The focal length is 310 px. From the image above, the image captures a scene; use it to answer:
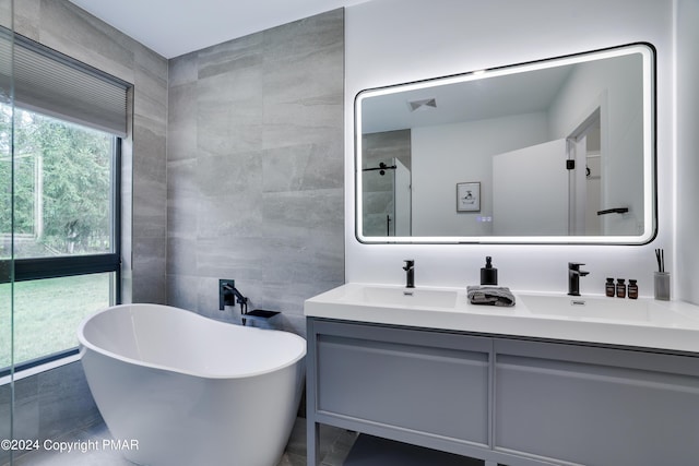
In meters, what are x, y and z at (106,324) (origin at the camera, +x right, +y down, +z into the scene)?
(-1.48, 0.56, 1.91)

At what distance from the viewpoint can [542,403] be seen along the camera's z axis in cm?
106

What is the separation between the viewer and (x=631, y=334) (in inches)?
37.8

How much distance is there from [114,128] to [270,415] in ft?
7.04

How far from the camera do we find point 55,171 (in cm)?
194

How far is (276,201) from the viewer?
211 cm

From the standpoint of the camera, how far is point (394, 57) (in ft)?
5.95

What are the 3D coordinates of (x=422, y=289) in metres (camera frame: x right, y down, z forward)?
(0.38, 0.29, 1.63)

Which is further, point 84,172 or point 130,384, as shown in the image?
point 84,172

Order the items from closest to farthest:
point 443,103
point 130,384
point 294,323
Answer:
1. point 130,384
2. point 443,103
3. point 294,323

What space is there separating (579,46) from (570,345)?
1385 mm

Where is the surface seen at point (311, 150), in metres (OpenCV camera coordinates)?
(-0.24, -0.53, 2.00)

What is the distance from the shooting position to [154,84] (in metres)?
2.43

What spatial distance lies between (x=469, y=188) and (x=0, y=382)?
2078mm

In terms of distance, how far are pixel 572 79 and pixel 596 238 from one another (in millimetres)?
771

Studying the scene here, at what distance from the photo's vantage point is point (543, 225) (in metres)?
1.54

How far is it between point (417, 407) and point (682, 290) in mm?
1219

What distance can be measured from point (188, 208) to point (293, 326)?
4.06ft

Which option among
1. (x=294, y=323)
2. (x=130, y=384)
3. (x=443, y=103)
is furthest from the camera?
(x=294, y=323)

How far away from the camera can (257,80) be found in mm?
2180

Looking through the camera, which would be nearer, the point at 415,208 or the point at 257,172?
the point at 415,208

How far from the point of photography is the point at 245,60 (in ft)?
7.29

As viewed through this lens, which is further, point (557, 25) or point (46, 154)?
point (46, 154)
